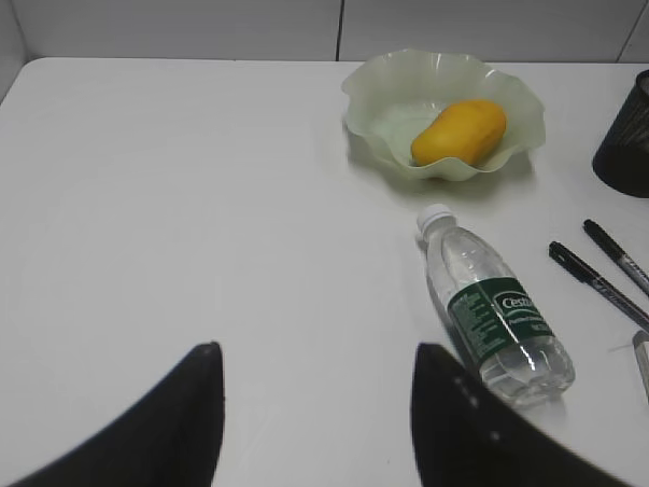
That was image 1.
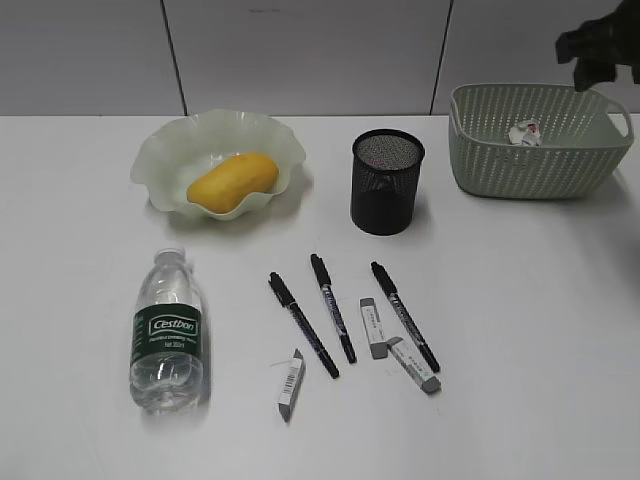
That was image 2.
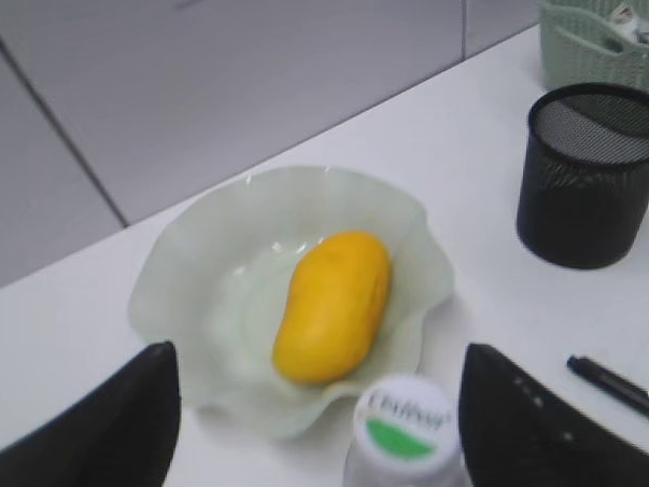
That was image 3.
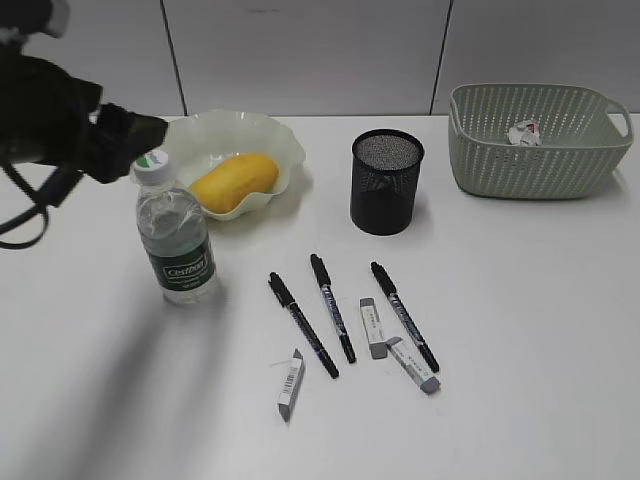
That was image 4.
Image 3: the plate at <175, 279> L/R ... Left.
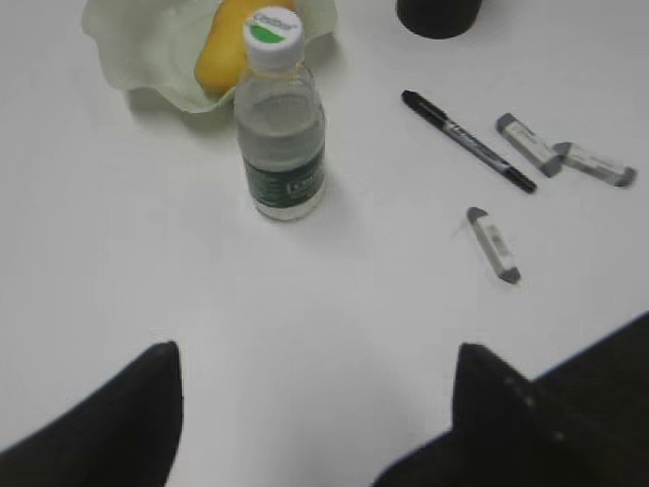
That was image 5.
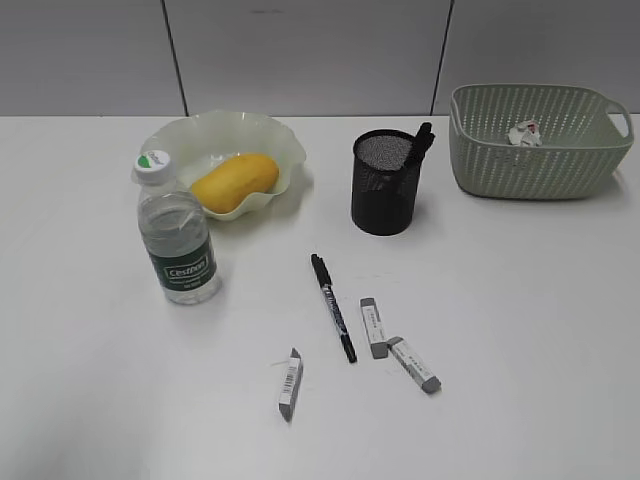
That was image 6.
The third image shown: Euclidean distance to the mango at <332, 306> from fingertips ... 20.0 centimetres.
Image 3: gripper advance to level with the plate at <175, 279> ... 24.3 centimetres.
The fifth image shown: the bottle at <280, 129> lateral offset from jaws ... Left: 1.9 centimetres.
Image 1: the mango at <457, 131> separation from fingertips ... 44.6 centimetres.
